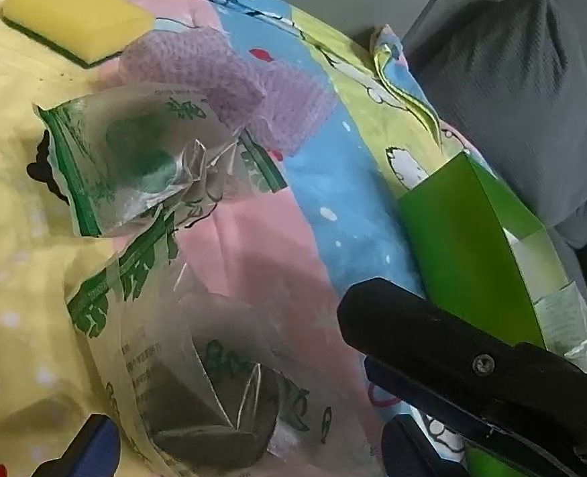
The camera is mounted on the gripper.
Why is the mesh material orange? The mesh material isn't orange; it's a pale purple-pink.
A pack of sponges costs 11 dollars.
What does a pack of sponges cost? A pack of sponges costs 11 dollars.
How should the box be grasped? Grip the green box gently by one of its walls so it doesn't get crushed.
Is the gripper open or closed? The gripper looks open, with its fingertips apart at the bottom of the view.
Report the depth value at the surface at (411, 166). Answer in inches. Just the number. 16.2
